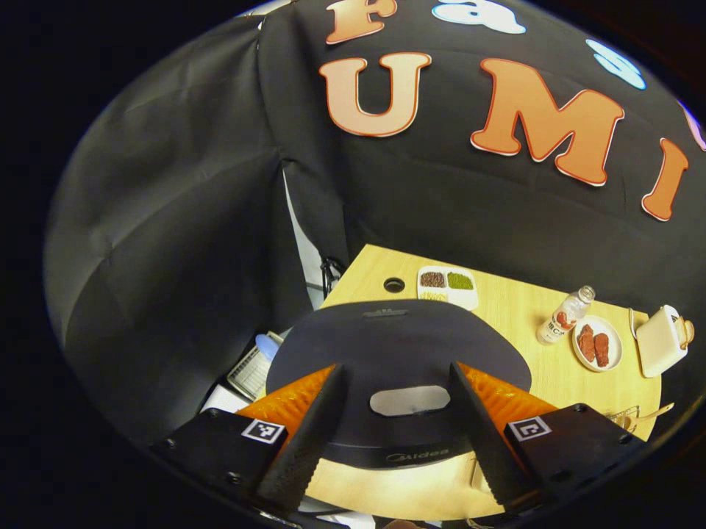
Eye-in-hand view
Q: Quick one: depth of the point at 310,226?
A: 105.4 cm
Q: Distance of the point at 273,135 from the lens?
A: 71.5 cm
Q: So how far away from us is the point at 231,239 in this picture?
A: 74.3 cm
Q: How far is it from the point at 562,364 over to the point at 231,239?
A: 107.1 cm
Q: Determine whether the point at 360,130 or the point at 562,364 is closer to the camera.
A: The point at 562,364
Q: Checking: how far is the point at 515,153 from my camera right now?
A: 39.8 cm
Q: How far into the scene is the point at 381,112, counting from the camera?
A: 50.2 cm
